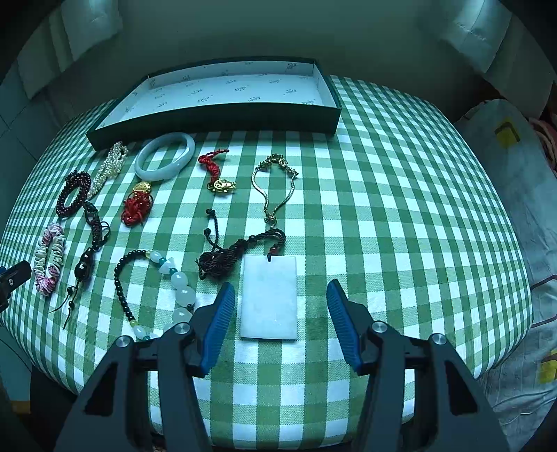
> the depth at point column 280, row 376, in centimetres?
I'd say 10.9 cm.
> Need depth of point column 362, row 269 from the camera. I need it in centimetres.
Approximately 14.4 cm.
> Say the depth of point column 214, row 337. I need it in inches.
That's 3.1 in.
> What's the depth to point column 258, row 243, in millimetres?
Close to 150 mm.
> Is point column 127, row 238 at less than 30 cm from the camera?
yes
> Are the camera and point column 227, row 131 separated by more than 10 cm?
yes
